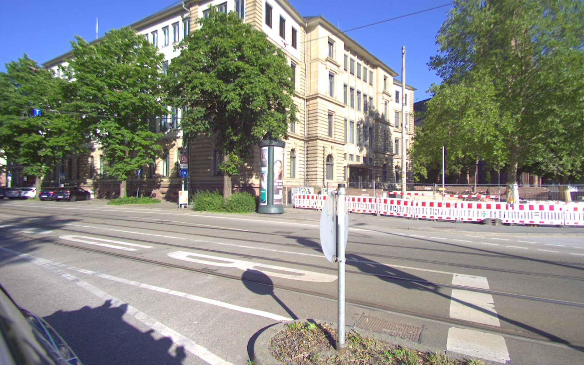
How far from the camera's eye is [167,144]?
31.8m

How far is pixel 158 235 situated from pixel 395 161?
156 feet

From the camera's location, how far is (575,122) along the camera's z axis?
2512cm

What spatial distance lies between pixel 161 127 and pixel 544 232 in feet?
106

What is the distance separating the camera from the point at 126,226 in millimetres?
11912

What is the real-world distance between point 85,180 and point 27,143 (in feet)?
32.6

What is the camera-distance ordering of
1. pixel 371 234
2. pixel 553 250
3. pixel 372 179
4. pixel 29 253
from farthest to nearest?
pixel 372 179, pixel 371 234, pixel 553 250, pixel 29 253

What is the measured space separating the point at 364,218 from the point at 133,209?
17341 millimetres

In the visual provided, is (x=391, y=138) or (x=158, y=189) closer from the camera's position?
(x=158, y=189)

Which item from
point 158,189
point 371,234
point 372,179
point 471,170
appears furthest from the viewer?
point 471,170

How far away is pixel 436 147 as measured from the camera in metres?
28.8

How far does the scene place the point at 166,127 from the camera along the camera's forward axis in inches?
1540

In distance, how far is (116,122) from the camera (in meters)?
26.3

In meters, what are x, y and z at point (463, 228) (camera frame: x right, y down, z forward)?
(6.99, 1.82, 12.07)

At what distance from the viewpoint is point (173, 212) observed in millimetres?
20380

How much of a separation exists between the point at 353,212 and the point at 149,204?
58.6 feet

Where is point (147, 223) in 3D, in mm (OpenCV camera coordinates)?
(-6088, 1765, 13239)

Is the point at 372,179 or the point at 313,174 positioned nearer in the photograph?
the point at 313,174

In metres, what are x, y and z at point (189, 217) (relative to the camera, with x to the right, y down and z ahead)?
(-5.32, 1.91, 16.44)

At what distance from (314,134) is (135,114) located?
17363mm

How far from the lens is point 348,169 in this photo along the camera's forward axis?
3825 centimetres

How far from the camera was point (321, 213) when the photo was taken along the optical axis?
65.1ft
